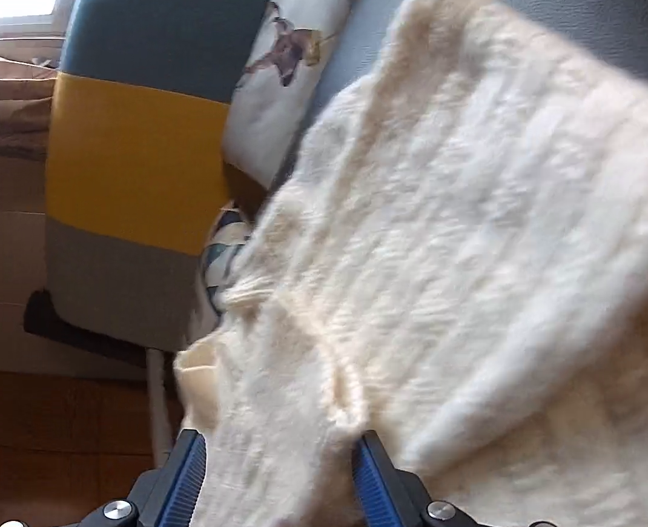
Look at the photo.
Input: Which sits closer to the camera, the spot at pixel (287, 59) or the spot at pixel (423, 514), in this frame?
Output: The spot at pixel (423, 514)
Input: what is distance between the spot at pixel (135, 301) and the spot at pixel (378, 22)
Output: 932 mm
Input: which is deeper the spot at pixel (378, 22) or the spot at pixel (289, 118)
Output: The spot at pixel (289, 118)
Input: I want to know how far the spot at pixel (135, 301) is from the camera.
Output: 911 mm
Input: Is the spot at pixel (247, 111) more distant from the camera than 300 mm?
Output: Yes
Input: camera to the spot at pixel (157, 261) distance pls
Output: 860 mm
